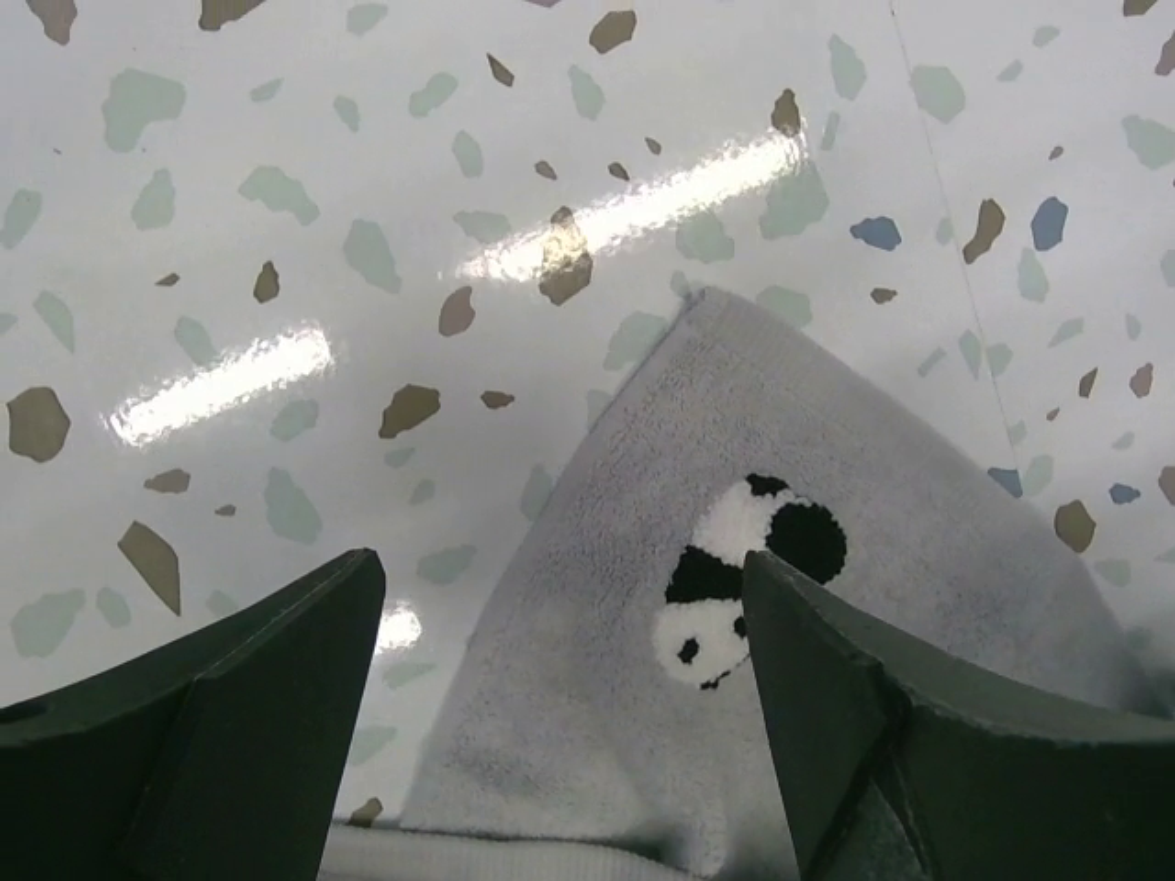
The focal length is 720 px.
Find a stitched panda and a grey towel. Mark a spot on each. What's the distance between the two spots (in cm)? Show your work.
Stitched panda: pixel (700, 632), depth ≈ 21.9 cm
Grey towel: pixel (601, 724), depth ≈ 21.9 cm
Difference across the image ≈ 4.1 cm
Depth difference = 21.9 - 21.9 = 0.0 cm
Total distance = √(difference across the image² + depth difference²) = √(4.1² + 0.0²) = 4.1 cm
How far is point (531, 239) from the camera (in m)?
0.19
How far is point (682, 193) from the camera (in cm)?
19.6
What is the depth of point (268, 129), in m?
0.18
